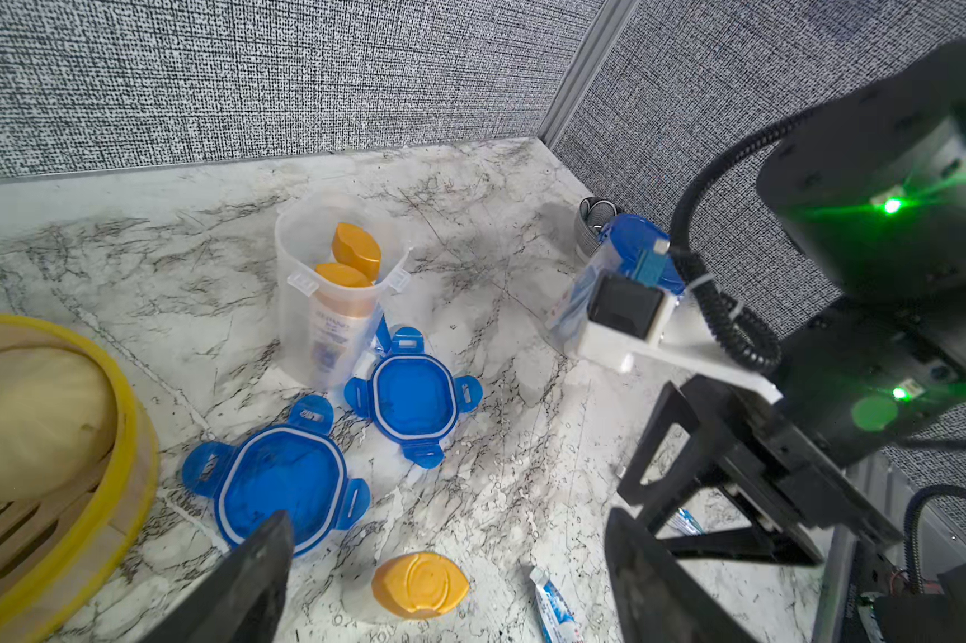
how far forward must the claw go to be level with the blue lid near x=285, y=471
(Unit: cm) -> Approx. 13.1 cm.
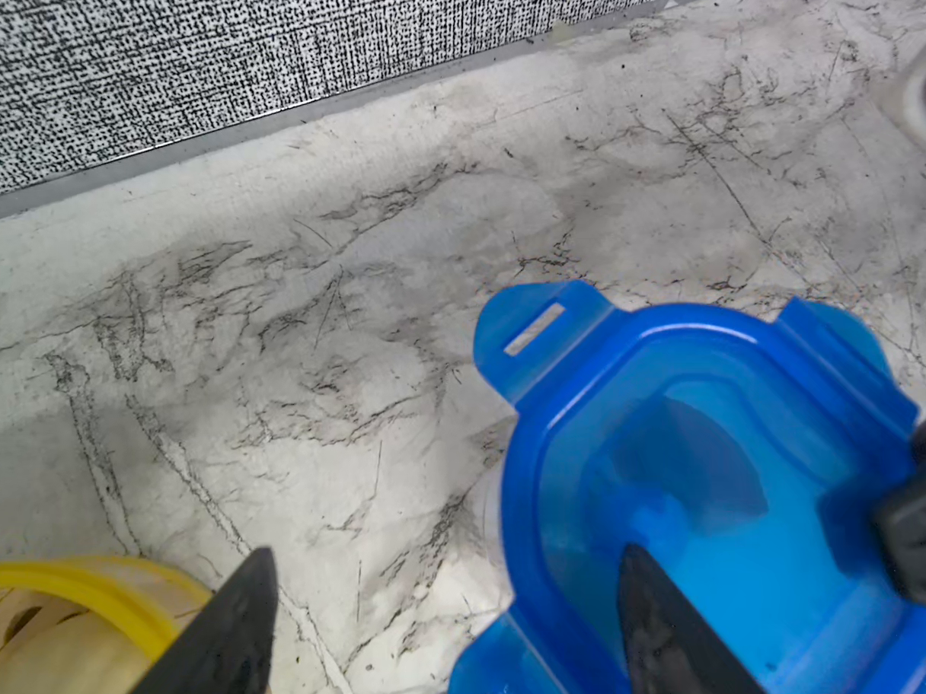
how far forward must the claw go to be level with the blue lid near x=710, y=439
(Unit: cm) -> Approx. 2.0 cm.
